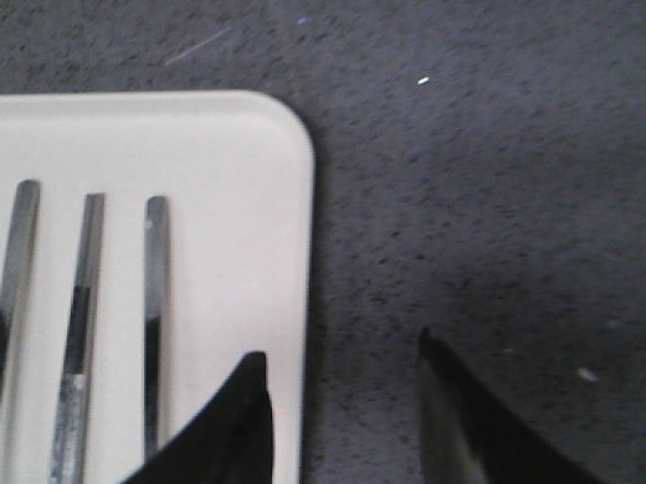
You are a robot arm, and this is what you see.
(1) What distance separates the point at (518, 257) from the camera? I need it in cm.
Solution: 25.2 cm
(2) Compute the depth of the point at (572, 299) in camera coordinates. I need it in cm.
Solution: 24.7 cm
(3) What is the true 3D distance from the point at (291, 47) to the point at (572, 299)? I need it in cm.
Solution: 16.3 cm
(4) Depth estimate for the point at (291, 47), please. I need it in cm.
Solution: 27.8 cm
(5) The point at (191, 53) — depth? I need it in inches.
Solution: 11.0 in
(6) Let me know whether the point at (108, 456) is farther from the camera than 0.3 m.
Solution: Nope
